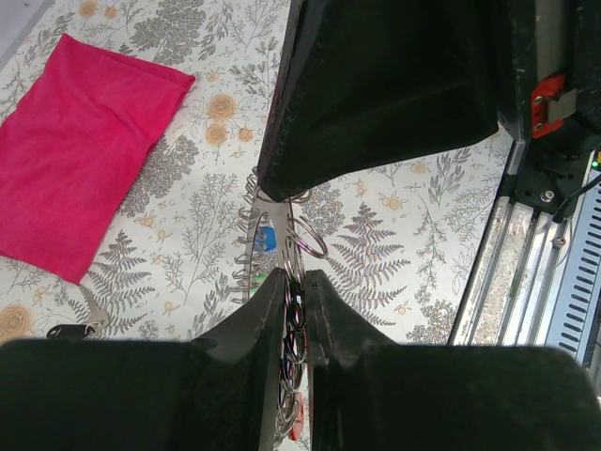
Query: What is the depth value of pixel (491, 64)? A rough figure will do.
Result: About 0.09 meters from the camera.
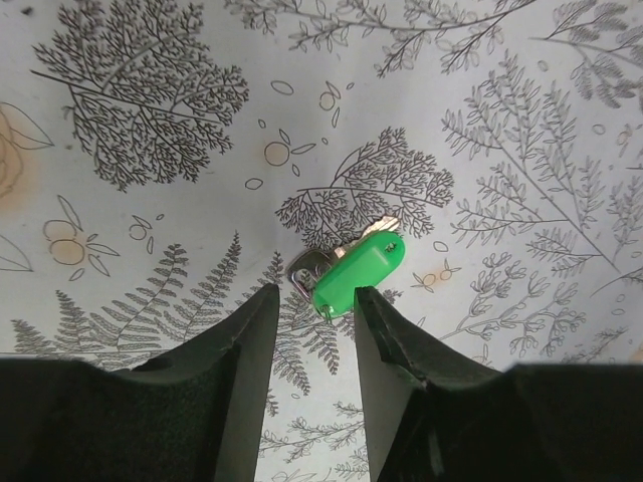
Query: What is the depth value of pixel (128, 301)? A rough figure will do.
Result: About 0.15 meters from the camera.
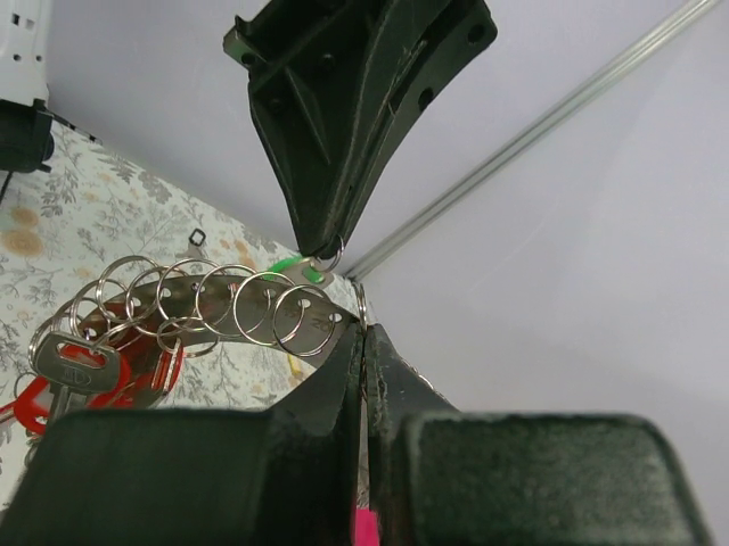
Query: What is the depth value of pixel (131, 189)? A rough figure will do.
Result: About 0.68 meters from the camera.
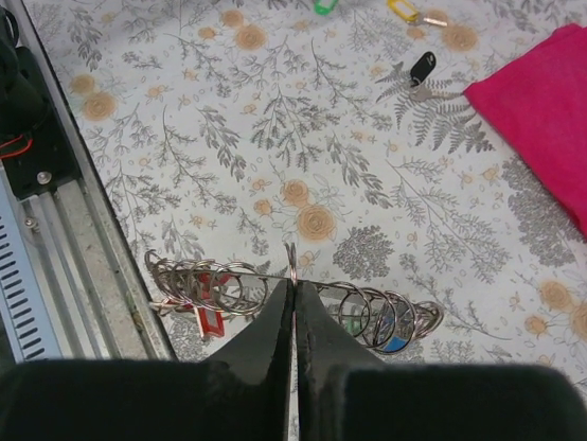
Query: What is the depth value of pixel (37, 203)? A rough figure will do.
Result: About 0.44 meters from the camera.
